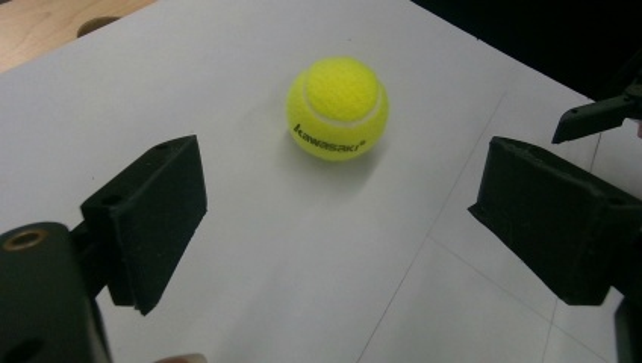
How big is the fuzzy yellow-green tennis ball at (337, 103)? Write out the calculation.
Real size ≈ 6.3 cm
Edge pixels: (337, 58), (337, 161)
Size in pixels = 161 − 58 = 103 px
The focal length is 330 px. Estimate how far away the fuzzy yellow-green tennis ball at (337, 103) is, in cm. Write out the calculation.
Depth = focal length × real size ÷ size in pixels = 330 × 6.3 ÷ 103 = 20.2 cm
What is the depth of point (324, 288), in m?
0.19
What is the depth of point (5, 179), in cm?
18.9
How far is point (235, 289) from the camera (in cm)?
18.3
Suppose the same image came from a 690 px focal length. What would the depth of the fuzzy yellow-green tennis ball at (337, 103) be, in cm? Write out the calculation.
Depth = focal length × real size ÷ size in pixels = 690 × 6.3 ÷ 103 = 42.2 cm
